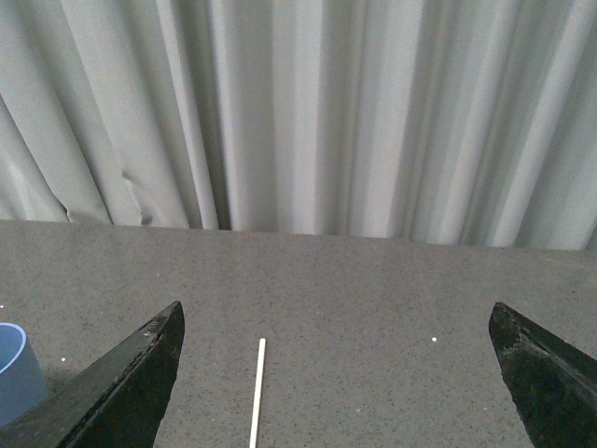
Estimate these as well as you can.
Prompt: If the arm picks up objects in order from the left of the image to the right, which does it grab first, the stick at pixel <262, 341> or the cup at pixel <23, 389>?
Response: The cup

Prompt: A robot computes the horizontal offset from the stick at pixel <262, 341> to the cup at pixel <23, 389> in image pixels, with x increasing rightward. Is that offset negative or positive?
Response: Negative

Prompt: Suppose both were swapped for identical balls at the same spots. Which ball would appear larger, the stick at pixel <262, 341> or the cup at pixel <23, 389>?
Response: The cup

